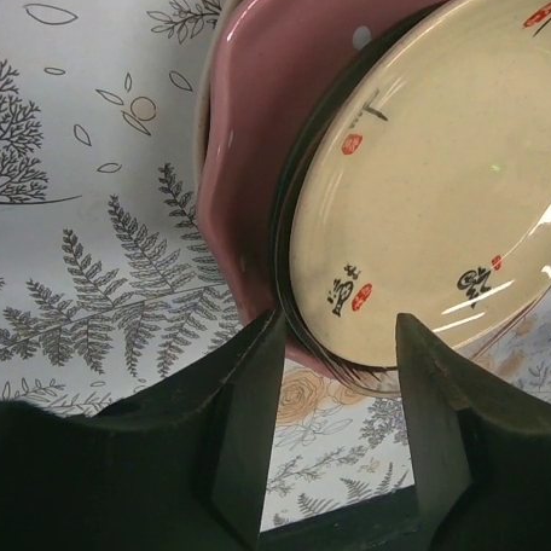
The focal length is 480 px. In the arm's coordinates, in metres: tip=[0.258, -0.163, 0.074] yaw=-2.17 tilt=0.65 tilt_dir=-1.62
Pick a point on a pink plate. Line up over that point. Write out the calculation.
Pink plate: at (295, 32)
Where the gripper would land: (314, 298)
Error right in the picture: about 0.010 m, ignoring height (the point only appears left of the landing spot because of the viewpoint)
Error up in the picture: about 0.079 m
Picture right, in the arm's axes = (cos(yaw), sin(yaw)) = (cos(-2.17), sin(-2.17)) = (-0.564, -0.826)
Picture up, in the arm's axes = (-sin(yaw), cos(yaw)) = (0.826, -0.564)
Move = error right * picture right + error up * picture up = 0.010 * (-0.564, -0.826) + 0.079 * (0.826, -0.564) = (0.060, -0.053) m
Goal = tip + move = (0.258, -0.163) + (0.060, -0.053) = (0.318, -0.216) m
Distance to move = sqrt(0.060^2 + (-0.053)^2) = 0.080 m
Lined up to begin with (within 0.02 m)? 0.080 >= 0.02, so no
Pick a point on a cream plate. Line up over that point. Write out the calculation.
Cream plate: at (475, 161)
Where the gripper would land: (314, 298)
Error right in the picture: about 0.074 m
Error up in the picture: about 0.034 m
Picture right, in the arm's axes = (cos(yaw), sin(yaw)) = (cos(-2.17), sin(-2.17)) = (-0.564, -0.826)
Picture up, in the arm's axes = (-sin(yaw), cos(yaw)) = (0.826, -0.564)
Move = error right * picture right + error up * picture up = 0.074 * (-0.564, -0.826) + 0.034 * (0.826, -0.564) = (-0.014, -0.080) m
Goal = tip + move = (0.258, -0.163) + (-0.014, -0.080) = (0.244, -0.243) m
Distance to move = sqrt((-0.014)^2 + (-0.080)^2) = 0.081 m
Lined up to begin with (within 0.02 m)? 0.081 >= 0.02, so no
